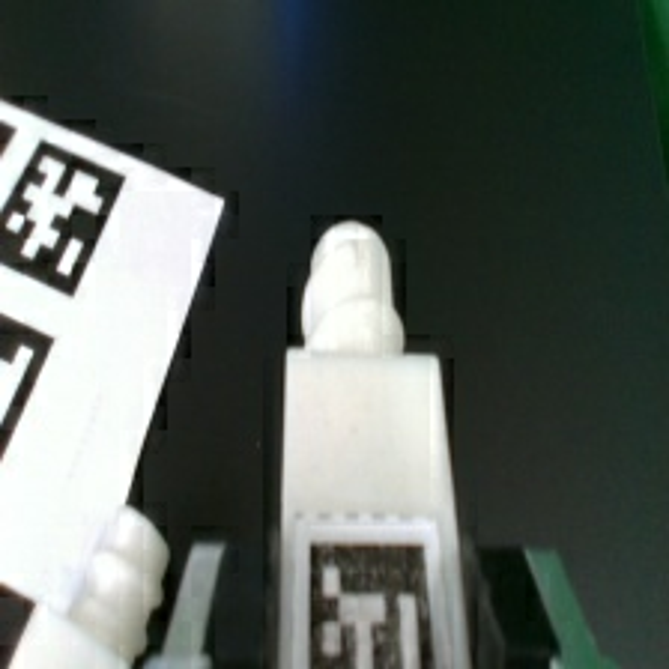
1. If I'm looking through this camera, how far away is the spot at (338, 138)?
10.7 inches
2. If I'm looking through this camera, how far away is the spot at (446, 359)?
8.9 inches
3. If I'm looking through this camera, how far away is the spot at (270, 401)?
8.1 inches
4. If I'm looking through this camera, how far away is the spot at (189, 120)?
10.4 inches
